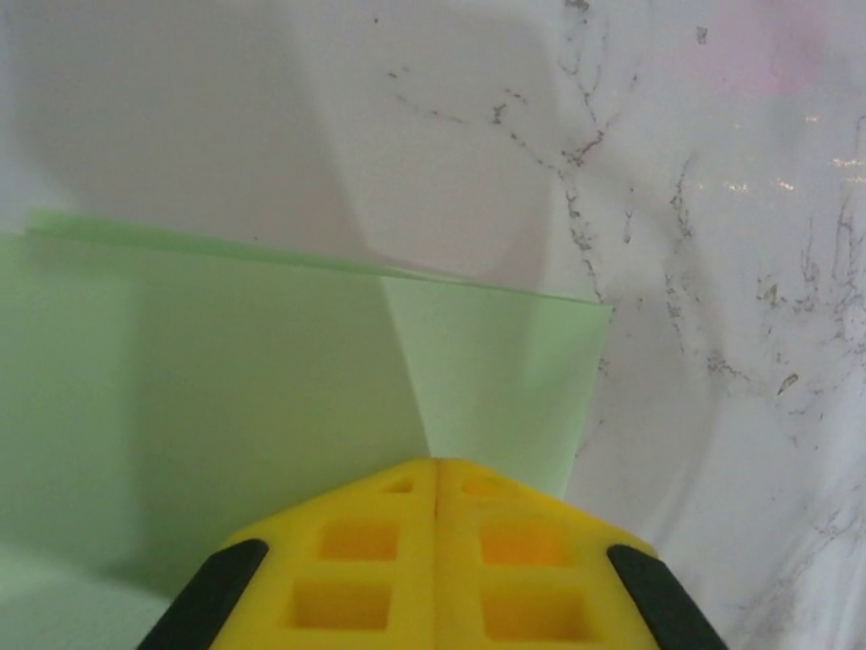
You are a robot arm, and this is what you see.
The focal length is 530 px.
I'm aiming for the paper at (259, 393): left or right from here? -> left
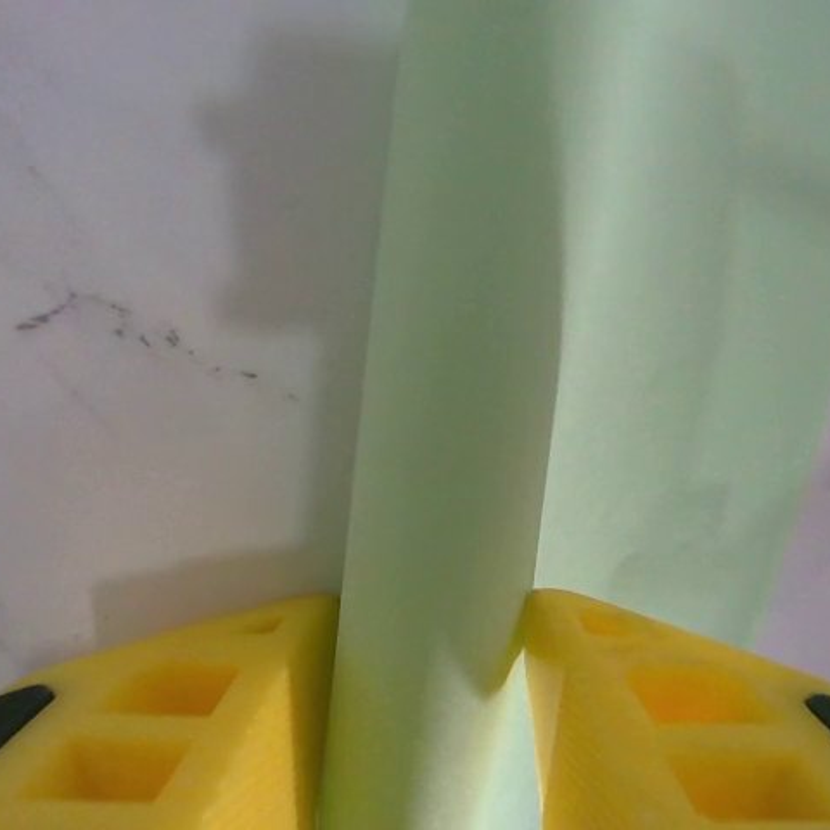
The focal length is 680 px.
I'm aiming for the pale green sheet at (647, 312): left or right from here? -> right
